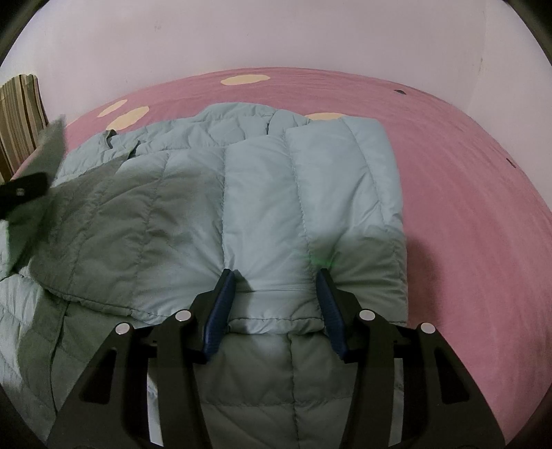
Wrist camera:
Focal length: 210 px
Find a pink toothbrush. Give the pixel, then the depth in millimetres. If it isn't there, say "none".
none

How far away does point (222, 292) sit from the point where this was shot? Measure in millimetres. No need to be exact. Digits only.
86

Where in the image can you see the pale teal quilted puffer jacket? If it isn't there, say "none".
(262, 193)

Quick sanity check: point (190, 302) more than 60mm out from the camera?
yep

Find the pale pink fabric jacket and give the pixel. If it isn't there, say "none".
none

